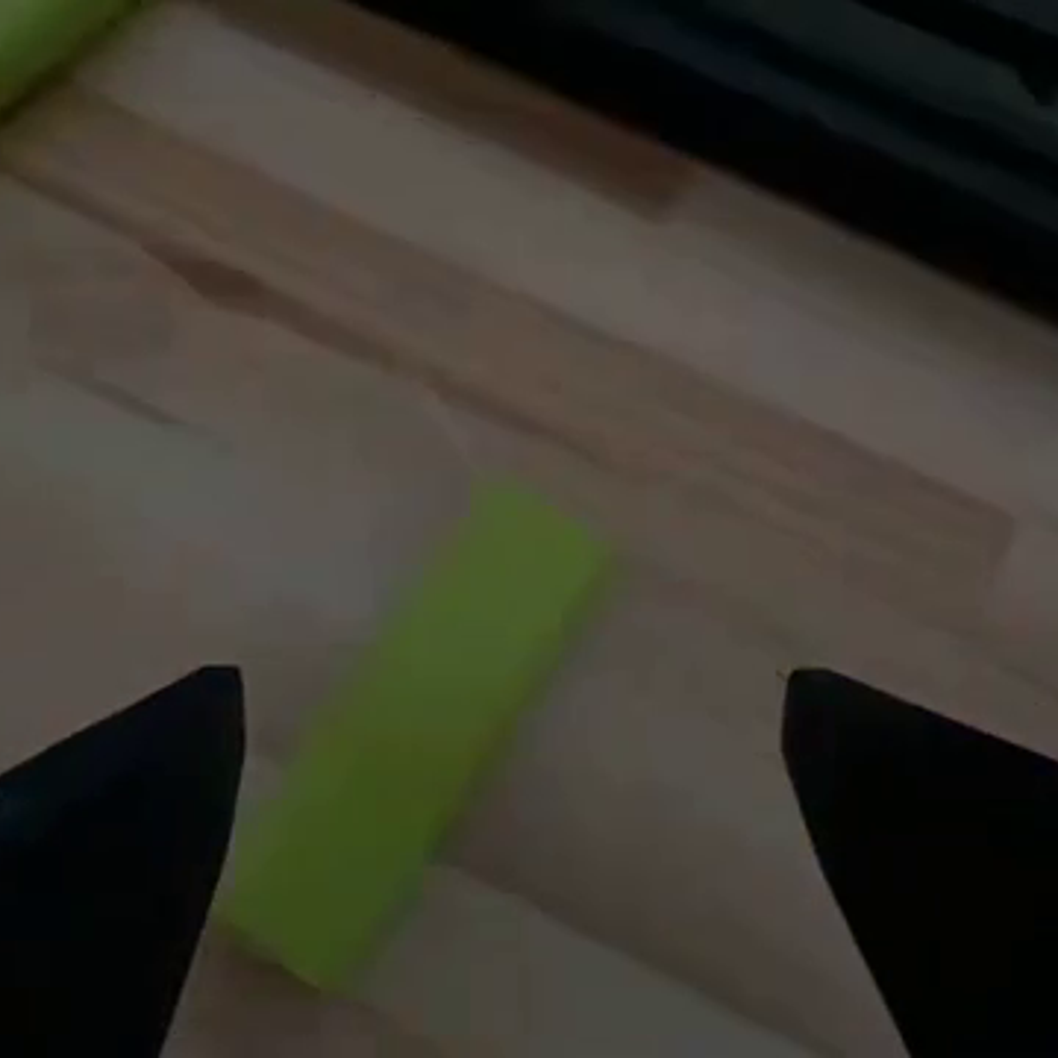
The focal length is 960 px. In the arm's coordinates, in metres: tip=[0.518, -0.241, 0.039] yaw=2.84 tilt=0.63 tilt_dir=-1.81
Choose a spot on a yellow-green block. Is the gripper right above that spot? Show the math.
Yellow-green block: at (421, 730)
Where the gripper would land: (515, 718)
Gap right in the image ≈ -0.013 m
Gap up in the image ≈ -0.001 m
Image right, in the arm's axes = (cos(yaw), sin(yaw)) = (cos(2.84), sin(2.84)) = (-0.955, 0.297)
Image up, in the arm's axes = (-sin(yaw), cos(yaw)) = (-0.297, -0.955)
Move = gap right · image right + gap up · image up = -0.013 · (-0.955, 0.297) + (-0.001) · (-0.297, -0.955) = (0.013, -0.003) m
Goal = tip + move = (0.518, -0.241) + (0.013, -0.003) = (0.531, -0.244) m
Length of the move = √(0.013² + (-0.003)²) = 0.013 m
Lined up (within 0.02 m)? 0.013 < 0.02, so yes
